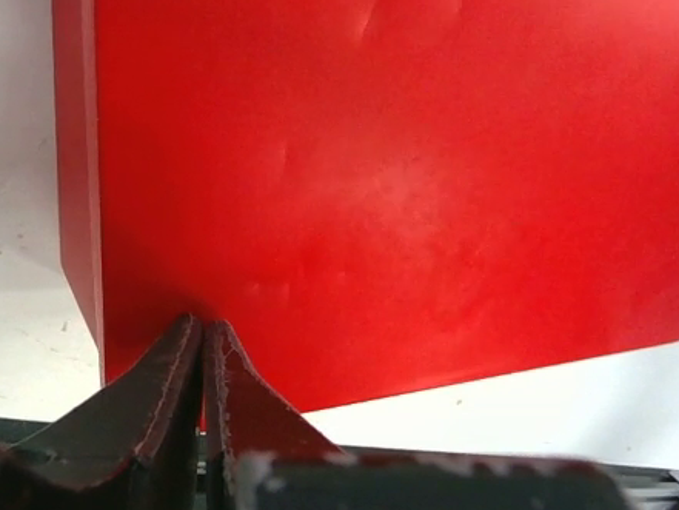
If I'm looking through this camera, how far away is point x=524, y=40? 14.7 cm
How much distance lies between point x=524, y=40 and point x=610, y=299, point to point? 9.0 cm
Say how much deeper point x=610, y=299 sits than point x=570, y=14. 5.7 cm
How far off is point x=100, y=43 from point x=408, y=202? 7.7 cm
